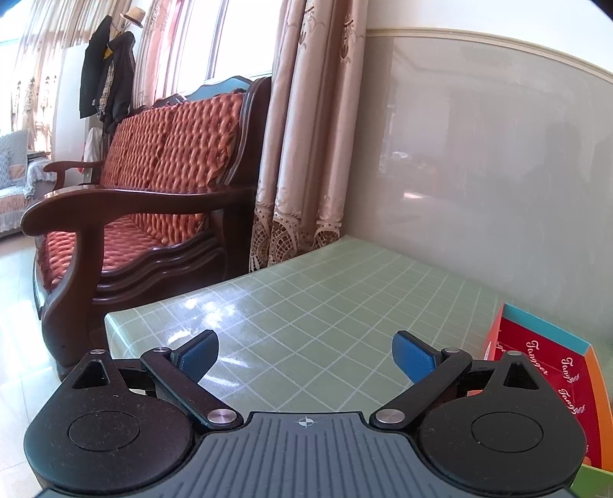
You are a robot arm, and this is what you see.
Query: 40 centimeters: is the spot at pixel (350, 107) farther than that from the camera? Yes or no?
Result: yes
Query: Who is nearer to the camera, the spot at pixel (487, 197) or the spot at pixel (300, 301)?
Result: the spot at pixel (300, 301)
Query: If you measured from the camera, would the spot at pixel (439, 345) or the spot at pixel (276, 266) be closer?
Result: the spot at pixel (439, 345)
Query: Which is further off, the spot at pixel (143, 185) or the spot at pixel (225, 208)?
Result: the spot at pixel (143, 185)
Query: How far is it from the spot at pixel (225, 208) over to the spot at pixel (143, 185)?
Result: 56.4 centimeters
